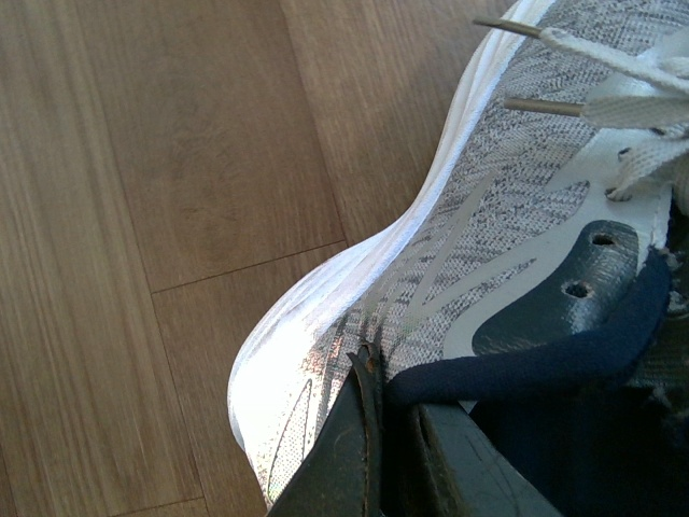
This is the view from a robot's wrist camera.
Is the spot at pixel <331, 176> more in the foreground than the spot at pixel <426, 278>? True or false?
false

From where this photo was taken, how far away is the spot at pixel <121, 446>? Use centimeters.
21.9 cm

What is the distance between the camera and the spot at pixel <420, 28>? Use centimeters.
19.9 cm

